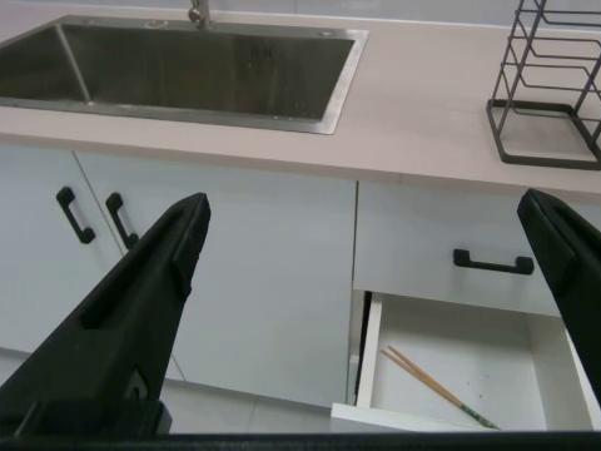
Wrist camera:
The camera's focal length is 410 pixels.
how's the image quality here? fairly clear but a bit soft
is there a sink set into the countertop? yes, there's a metal sink set into the counter.
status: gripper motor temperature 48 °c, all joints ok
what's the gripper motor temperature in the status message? 48 °c
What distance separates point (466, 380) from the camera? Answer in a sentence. From the look of it, point (466, 380) is 67.4cm from the camera.
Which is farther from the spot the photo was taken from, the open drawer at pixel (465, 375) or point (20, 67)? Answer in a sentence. In terms of distance to the camera, between the open drawer at pixel (465, 375) and point (20, 67) the larger belongs to point (20, 67).
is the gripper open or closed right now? the gripper is open, with its two fingers spread wide apart.
